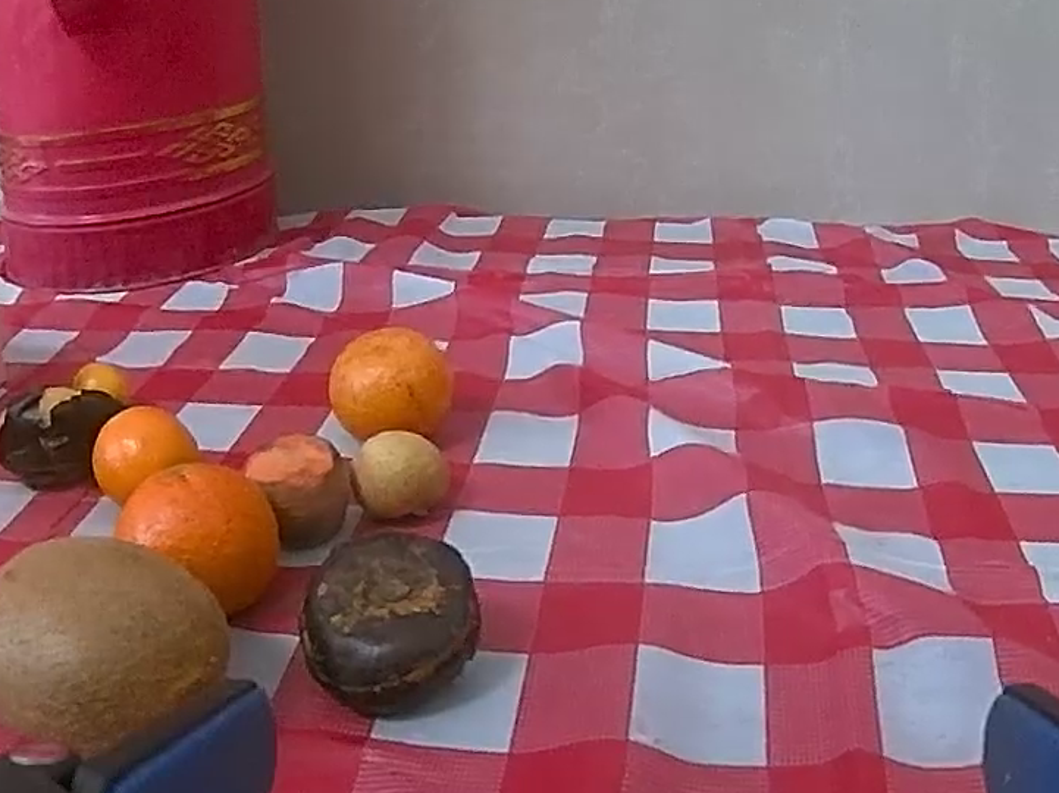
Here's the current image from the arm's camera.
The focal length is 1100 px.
**Is the dark fruit at (388, 607) small enough across to fit a 20 millimeters opening? (Y/N)**
N

**For this image, determine the depth of the dark fruit at (388, 607). [mm] A rough figure will do. Leave out the unit.**
231

**What's the camera depth reading for the yellowish fruit at (397, 475) in mm? A rough figure will do. Leave out the unit.**
296

**distance the kiwi at (87, 641) and the yellowish fruit at (397, 475)
[mm] A rough figure will do. Leave out the unit.**
113

